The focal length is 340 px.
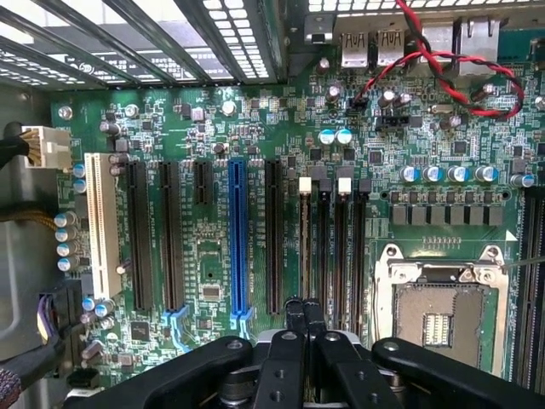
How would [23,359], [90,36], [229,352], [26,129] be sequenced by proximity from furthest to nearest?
[26,129], [23,359], [90,36], [229,352]

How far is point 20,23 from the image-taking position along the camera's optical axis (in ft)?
0.369

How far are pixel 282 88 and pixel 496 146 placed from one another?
0.123 meters

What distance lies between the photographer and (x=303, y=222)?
0.630 ft

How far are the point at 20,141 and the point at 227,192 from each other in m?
0.105

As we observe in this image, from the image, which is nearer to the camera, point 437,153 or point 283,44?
point 283,44

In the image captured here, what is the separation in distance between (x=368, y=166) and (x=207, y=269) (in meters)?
0.113

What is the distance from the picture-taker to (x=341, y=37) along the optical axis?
0.168m

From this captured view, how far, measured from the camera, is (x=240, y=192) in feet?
0.618

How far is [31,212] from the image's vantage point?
19.0 cm

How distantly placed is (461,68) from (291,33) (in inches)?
3.20

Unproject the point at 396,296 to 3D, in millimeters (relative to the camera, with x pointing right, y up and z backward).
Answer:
(72, -51, -195)

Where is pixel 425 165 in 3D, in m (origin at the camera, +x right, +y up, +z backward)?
(0.086, 0.024, -0.186)

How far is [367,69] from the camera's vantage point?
17.6cm

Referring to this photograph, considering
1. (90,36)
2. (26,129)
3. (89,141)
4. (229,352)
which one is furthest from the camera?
(89,141)

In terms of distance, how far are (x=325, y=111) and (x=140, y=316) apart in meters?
0.170

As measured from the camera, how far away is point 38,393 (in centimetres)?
20.7

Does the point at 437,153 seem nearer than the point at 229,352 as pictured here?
No

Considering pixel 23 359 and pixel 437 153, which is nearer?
pixel 23 359

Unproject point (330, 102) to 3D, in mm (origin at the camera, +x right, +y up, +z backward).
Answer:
(33, 59, -187)

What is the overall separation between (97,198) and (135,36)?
0.101 metres

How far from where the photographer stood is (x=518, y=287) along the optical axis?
0.190 meters

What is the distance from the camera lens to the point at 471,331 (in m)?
0.193
